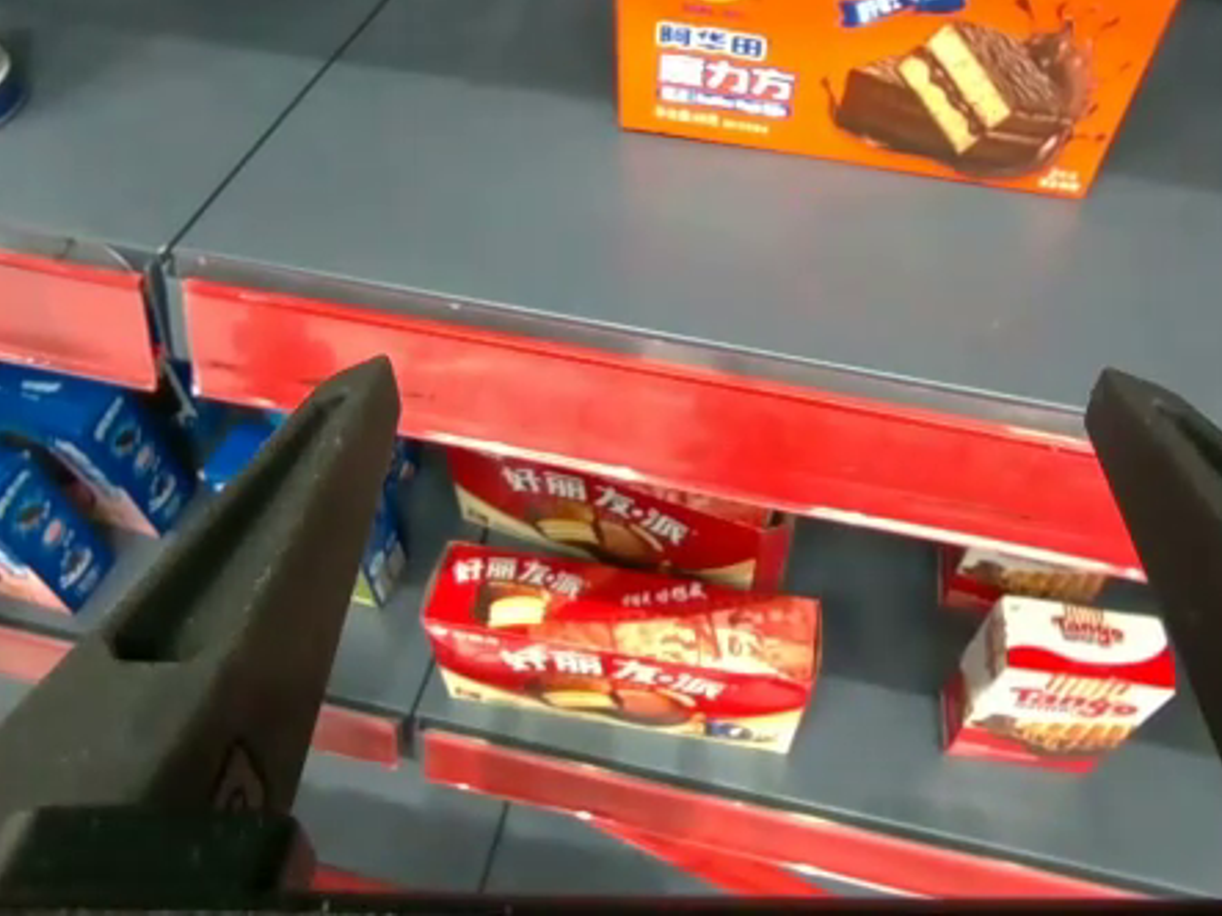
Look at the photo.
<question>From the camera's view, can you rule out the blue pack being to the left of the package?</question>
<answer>No.</answer>
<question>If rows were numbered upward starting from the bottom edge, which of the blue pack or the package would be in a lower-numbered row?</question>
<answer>The package.</answer>
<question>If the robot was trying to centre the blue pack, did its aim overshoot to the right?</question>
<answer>Yes.</answer>
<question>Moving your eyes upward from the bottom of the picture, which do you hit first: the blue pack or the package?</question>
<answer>The package.</answer>
